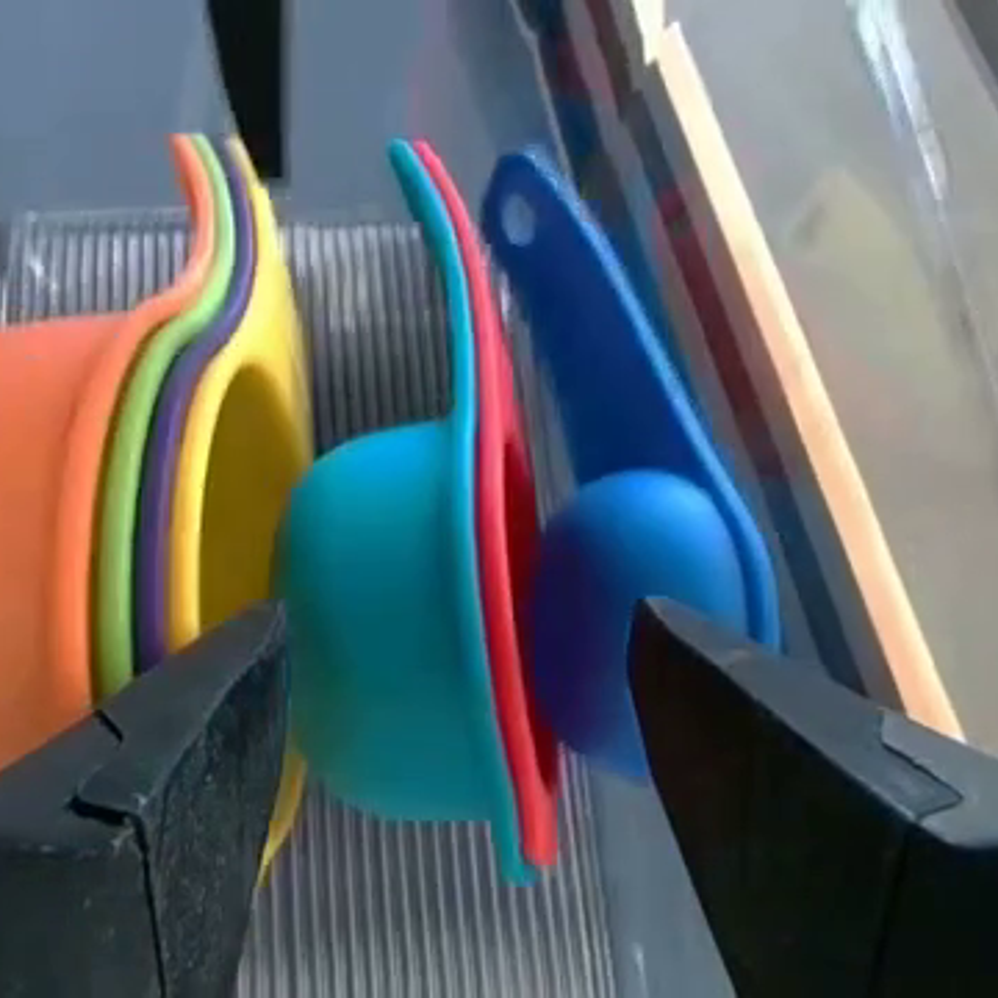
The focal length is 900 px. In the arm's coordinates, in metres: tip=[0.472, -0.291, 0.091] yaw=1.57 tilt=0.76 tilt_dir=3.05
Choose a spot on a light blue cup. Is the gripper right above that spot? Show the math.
Light blue cup: pixel (392, 694)
Going straight down, the gripper lands at: (487, 646)
Gap right in the picture ~ -0.011 m
Gap up in the picture ~ -0.005 m
Picture right, in the arm's axes = (cos(yaw), sin(yaw)) = (cos(1.57), sin(1.57)) = (0.001, 1.000)
Picture up, in the arm's axes = (-sin(yaw), cos(yaw)) = (-1.000, 0.001)
Move = gap right * picture right + gap up * picture up = -0.011 * (0.001, 1.000) + (-0.005) * (-1.000, 0.001) = (0.005, -0.011) m
Target = tip + move = (0.472, -0.291) + (0.005, -0.011) = (0.477, -0.302) m
Length of the move = sqrt(0.005**2 + (-0.011)**2) = 0.012 m
Lined up (within 0.02 m)? 0.012 < 0.02, so yes
